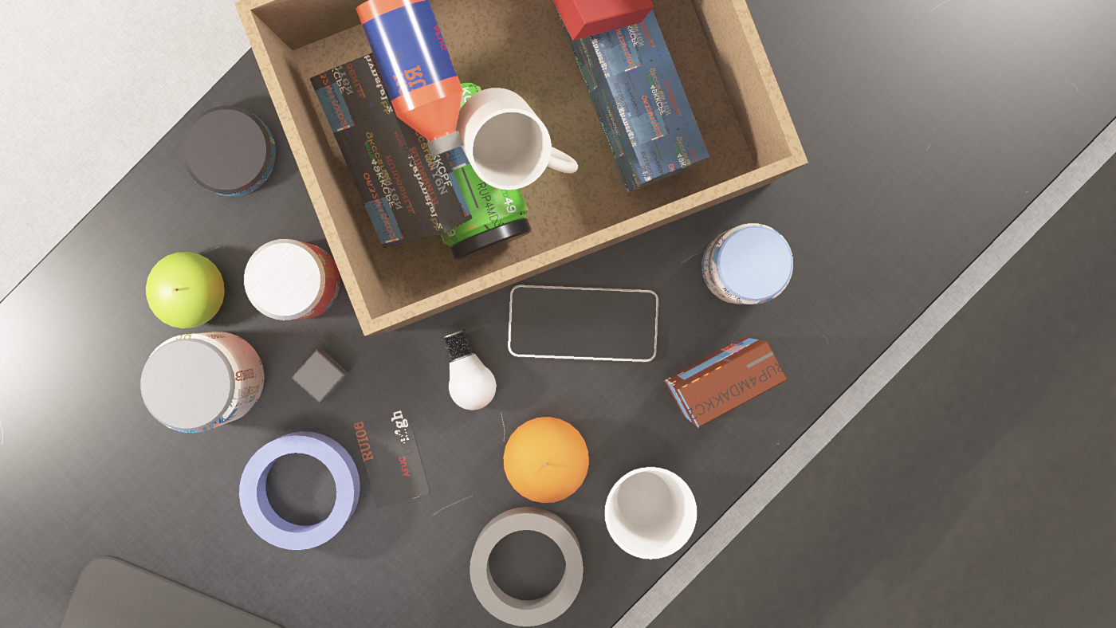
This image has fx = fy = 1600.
Does the surface at (204,81) lie farther from the camera than the cup at (650,512)?
yes

Estimate depth: the box at (388,157). I need it in feet. Leave out the unit.
4.8

Which of the surface at (847,288) and the surface at (34,77) is at the greater distance from the camera?
surface at (34,77)

Need depth of the can at (229,151) from the camera. I need it in feet. Leave out the unit.
5.0

Distance from the surface at (620,170) to the box at (388,157) (feet)? Leave out the unit.
0.8

what depth is the surface at (488,607) at
I need it in feet. Leave out the unit.
5.0

